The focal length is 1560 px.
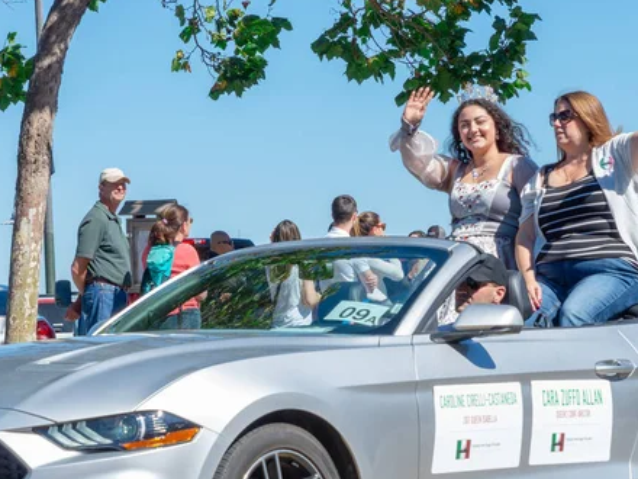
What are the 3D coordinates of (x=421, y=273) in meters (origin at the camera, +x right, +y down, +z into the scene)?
(0.39, 0.13, 5.98)

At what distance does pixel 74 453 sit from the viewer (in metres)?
4.58

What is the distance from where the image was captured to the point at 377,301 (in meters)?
5.87

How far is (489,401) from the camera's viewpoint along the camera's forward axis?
225 inches

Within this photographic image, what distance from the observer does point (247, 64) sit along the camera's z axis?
15.2 metres

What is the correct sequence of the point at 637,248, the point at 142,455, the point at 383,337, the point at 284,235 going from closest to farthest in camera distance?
the point at 142,455
the point at 383,337
the point at 637,248
the point at 284,235

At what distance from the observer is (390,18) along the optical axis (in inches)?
573

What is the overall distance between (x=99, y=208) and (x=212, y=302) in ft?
17.7

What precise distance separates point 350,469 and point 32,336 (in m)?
7.39

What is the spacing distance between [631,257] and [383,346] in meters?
2.32

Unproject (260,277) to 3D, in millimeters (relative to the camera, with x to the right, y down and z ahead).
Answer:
(-237, 155, 6311)

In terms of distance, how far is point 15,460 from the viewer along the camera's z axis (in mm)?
4593

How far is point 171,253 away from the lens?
37.7 ft

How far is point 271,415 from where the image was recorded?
16.4 ft

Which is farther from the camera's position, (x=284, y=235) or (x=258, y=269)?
(x=284, y=235)

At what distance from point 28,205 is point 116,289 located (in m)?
1.28

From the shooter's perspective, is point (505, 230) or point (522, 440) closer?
point (522, 440)

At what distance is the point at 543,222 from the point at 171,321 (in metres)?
2.13

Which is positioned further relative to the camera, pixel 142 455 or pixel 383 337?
pixel 383 337

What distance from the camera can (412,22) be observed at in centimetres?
1456

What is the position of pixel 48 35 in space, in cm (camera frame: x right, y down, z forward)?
(-214, -161, 1237)

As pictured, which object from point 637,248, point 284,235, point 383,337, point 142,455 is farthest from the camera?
point 284,235

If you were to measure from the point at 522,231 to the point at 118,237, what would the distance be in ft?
15.0
